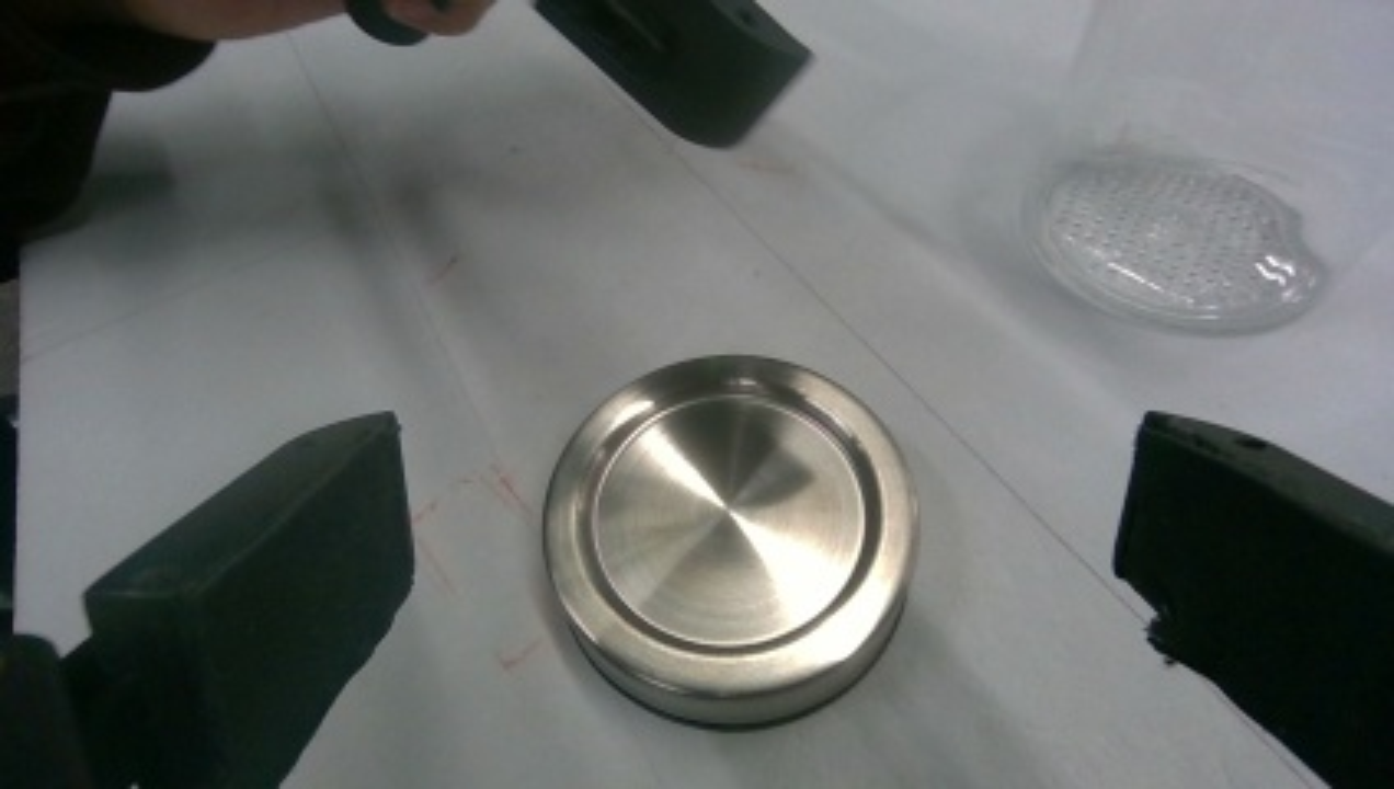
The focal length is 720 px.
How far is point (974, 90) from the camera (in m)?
0.238
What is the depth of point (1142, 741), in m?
0.123
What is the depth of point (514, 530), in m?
0.158
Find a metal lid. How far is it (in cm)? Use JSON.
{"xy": [734, 521], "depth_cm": 13.6}
